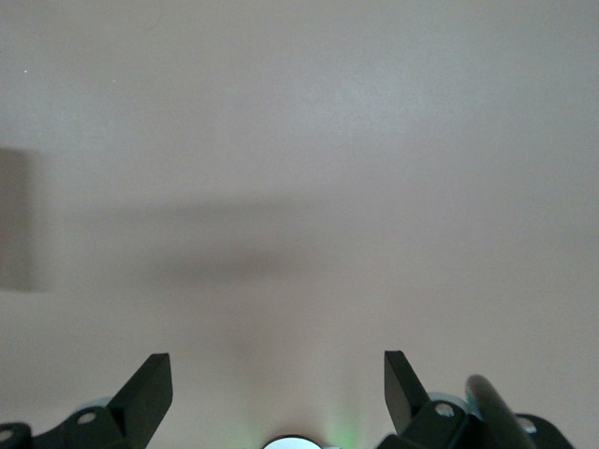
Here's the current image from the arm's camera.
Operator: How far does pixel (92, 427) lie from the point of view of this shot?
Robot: Approximately 9.9 centimetres.
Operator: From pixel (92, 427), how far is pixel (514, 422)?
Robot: Approximately 11.5 centimetres.
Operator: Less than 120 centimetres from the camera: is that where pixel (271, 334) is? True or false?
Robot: True.
